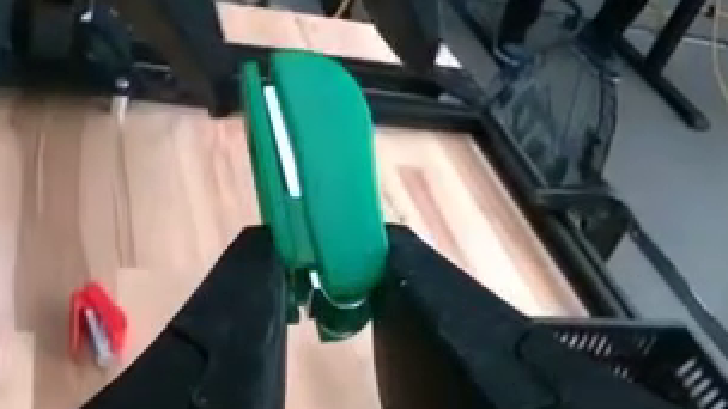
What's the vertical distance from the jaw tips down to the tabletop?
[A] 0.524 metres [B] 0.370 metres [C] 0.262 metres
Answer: C
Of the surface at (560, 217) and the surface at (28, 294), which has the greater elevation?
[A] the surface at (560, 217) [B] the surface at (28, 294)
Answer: A
